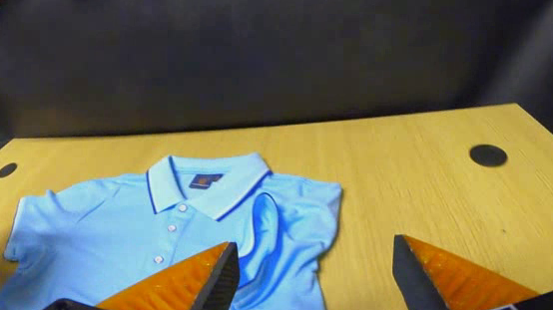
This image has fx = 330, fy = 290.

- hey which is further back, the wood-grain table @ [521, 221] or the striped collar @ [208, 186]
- The striped collar.
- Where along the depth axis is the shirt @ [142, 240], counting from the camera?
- 34 cm.
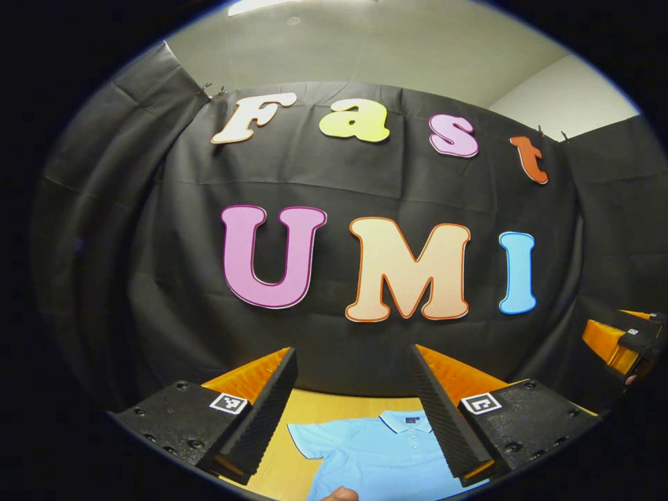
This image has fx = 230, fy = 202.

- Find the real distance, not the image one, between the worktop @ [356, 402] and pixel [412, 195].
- 72 cm.
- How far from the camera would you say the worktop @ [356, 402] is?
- 52 cm.
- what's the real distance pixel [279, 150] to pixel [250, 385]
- 76 cm.
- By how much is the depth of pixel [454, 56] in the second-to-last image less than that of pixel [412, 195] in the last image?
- 16 cm.
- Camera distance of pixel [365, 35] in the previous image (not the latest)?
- 41 cm.
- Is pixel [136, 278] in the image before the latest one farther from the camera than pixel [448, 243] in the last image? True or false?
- False.
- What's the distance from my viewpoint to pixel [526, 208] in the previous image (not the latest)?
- 28 cm.
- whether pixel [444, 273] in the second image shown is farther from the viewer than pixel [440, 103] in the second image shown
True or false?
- False.
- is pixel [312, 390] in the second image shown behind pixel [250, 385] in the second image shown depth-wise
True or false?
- True.
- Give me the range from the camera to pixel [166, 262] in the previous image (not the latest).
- 31 cm.
